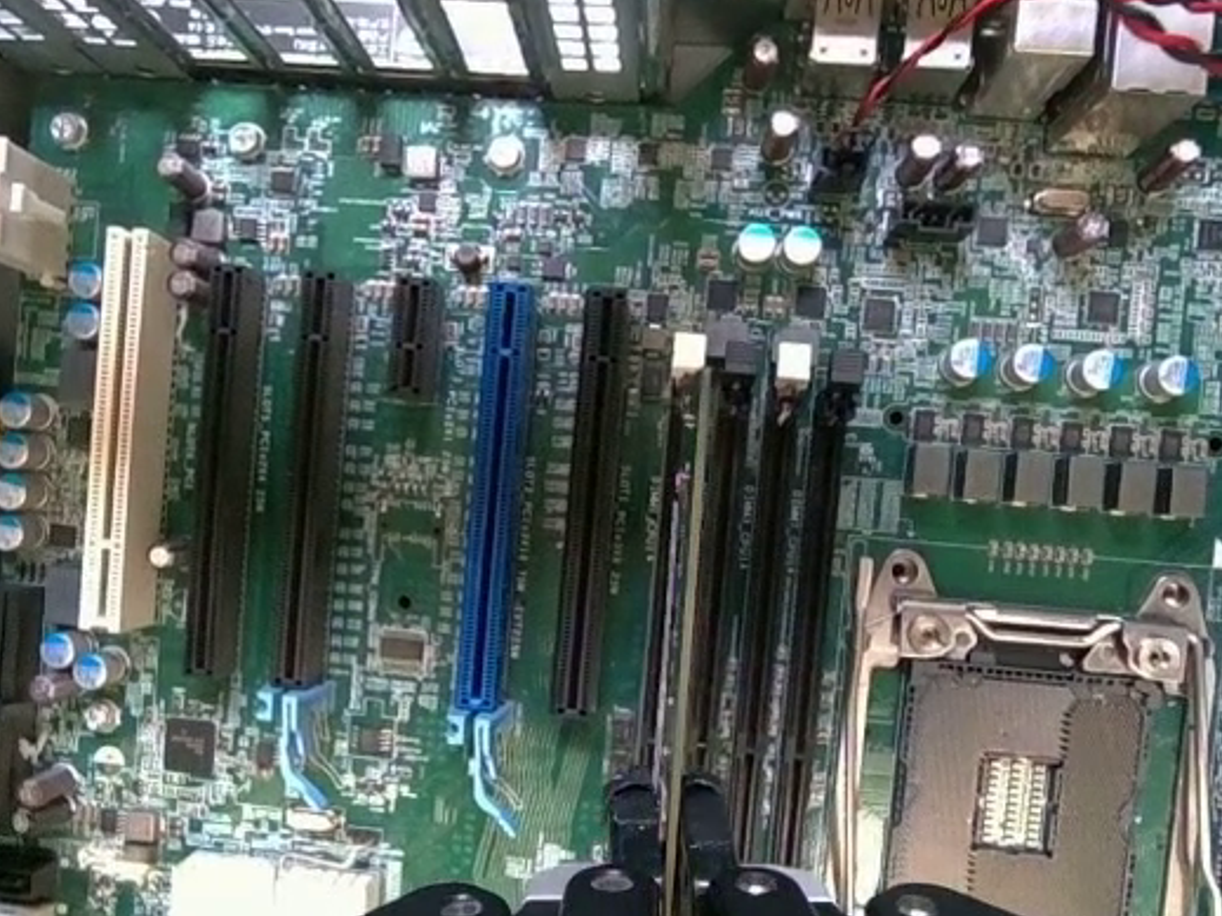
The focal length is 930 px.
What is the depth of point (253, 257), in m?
0.207
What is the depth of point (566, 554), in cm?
19.4
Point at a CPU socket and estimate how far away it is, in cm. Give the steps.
Pixel: (1030, 773)
Opposite edges: (843, 749), (1209, 778)
Size in pixels = sqrt((1209 - 843)^2 + (778 - 749)^2) = 367 px
Real size: about 7.5 cm
Distance = focal length * real size / size in pixels = 930 * 7.5 / 367 = 19.0 cm
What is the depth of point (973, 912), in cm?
10.2
